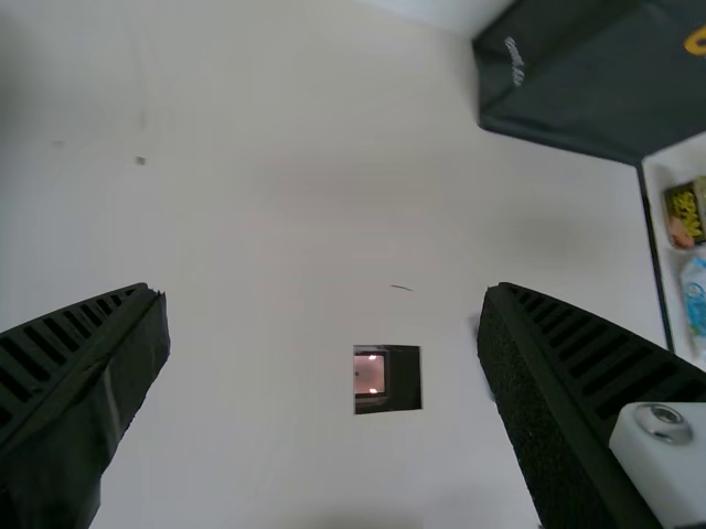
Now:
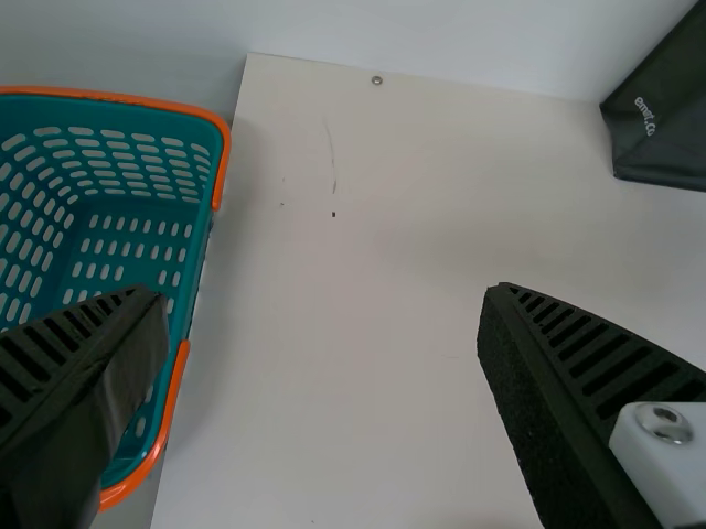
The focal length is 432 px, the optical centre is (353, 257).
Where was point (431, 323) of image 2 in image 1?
[269, 301]
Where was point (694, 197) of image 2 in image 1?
[547, 153]
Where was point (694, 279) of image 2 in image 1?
[539, 239]
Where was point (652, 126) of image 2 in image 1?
[521, 74]
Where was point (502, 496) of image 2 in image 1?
[342, 488]
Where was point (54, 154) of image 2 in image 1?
out of view
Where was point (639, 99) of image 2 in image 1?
[509, 40]
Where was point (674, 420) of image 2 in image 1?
on the gripper
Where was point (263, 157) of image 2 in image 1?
[20, 64]
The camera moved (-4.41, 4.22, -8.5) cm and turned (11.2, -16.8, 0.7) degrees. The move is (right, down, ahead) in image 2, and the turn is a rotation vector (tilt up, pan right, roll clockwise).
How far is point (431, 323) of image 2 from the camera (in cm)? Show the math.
Match in image 1: (269, 301)
Lens distortion: small
Corrected for the turn = (269, 301) rotated by (-11.2, 16.8, -0.7) degrees = (398, 389)
Disparity in y = 389 - 323 = 66 px
Pixels from centre = 389 - 257 = 132 px
Depth = (focal length * move down - pixels from centre * move ahead) / disparity = (432 * 4.22 - 132 * (-8.5)) / 66 = (1823.04 - (-1122)) / 66 = 2945.04 / 66 = 44.6 cm
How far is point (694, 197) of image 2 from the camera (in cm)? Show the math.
Match in image 1: (547, 153)
Lens distortion: small
Corrected for the turn = (547, 153) rotated by (-11.2, 16.8, -0.7) degrees = (717, 224)
Disparity in y = 224 - 197 = 27 px
Pixels from centre = 224 - 257 = -33 px
Depth = (focal length * move down - pixels from centre * move ahead) / disparity = (432 * 4.22 - (-33) * (-8.5)) / 27 = (1823.04 - 280.5) / 27 = 1542.54 / 27 = 57.1 cm
